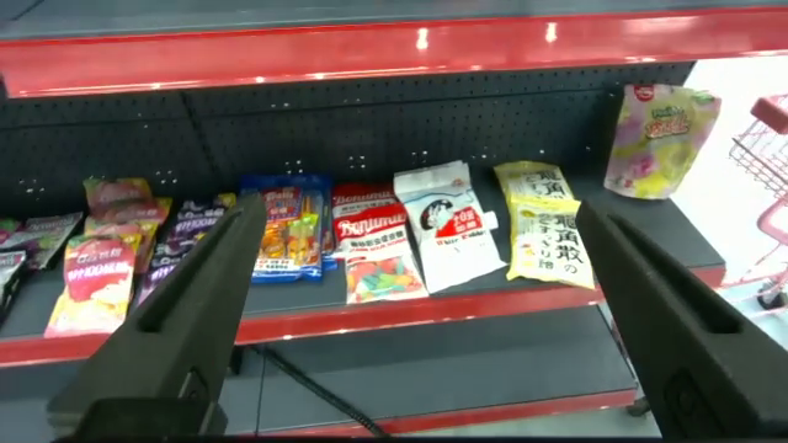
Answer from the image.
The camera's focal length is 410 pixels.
(1) Please tell me the depth of the white packet @ (461,257) as seen from the camera. [inches]
Solution: Roughly 25.6 in.
(2) Check whether the width of the white packet @ (461,257) is under 8 in. Reply YES or NO.
Solution: YES
